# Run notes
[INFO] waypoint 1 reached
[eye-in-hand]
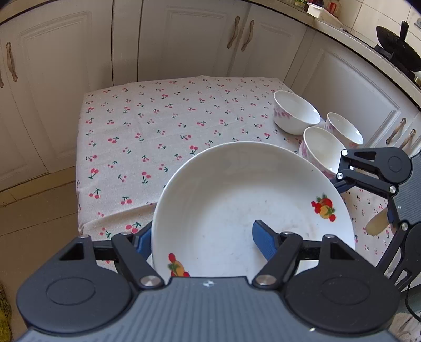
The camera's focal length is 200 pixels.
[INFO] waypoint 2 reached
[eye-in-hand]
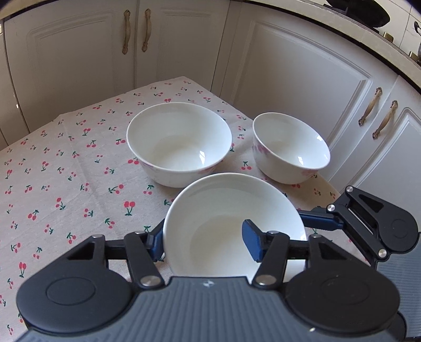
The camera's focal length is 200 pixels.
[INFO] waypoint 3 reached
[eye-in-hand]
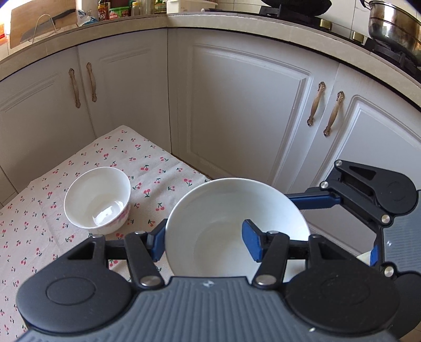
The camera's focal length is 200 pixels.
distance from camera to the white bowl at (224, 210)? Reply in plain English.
The camera sees the white bowl at (224, 210) at a depth of 16.7 centimetres.

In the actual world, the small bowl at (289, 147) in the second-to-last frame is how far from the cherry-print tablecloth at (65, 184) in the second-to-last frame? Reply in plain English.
The Euclidean distance from the small bowl at (289, 147) in the second-to-last frame to the cherry-print tablecloth at (65, 184) in the second-to-last frame measures 31.0 centimetres.

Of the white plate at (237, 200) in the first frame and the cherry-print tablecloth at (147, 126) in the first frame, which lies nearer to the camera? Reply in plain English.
Of the white plate at (237, 200) in the first frame and the cherry-print tablecloth at (147, 126) in the first frame, the shallower in depth is the white plate.

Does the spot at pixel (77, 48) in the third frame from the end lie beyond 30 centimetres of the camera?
Yes.

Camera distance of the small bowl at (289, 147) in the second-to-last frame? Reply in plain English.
The camera's distance to the small bowl at (289, 147) in the second-to-last frame comes out to 27.5 centimetres.

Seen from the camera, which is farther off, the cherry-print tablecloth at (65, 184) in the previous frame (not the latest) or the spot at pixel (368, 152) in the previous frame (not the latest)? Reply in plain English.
Between the cherry-print tablecloth at (65, 184) in the previous frame (not the latest) and the spot at pixel (368, 152) in the previous frame (not the latest), the one lying at greater depth is the spot at pixel (368, 152) in the previous frame (not the latest).

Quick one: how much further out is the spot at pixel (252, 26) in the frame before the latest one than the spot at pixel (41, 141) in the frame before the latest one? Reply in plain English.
Compared with the spot at pixel (41, 141) in the frame before the latest one, the spot at pixel (252, 26) in the frame before the latest one is farther from the lens by 32.6 centimetres.

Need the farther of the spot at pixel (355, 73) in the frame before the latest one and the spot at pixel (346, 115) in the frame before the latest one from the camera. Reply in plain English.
Of the spot at pixel (355, 73) in the frame before the latest one and the spot at pixel (346, 115) in the frame before the latest one, the one farther from the camera is the spot at pixel (346, 115) in the frame before the latest one.

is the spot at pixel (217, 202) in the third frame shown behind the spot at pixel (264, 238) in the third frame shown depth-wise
Yes.

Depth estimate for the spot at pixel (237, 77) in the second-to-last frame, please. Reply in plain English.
The distance from the camera to the spot at pixel (237, 77) in the second-to-last frame is 72.5 centimetres.

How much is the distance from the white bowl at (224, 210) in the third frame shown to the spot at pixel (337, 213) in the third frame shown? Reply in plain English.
The spot at pixel (337, 213) in the third frame shown lies at a distance from the white bowl at (224, 210) in the third frame shown of about 63.5 centimetres.

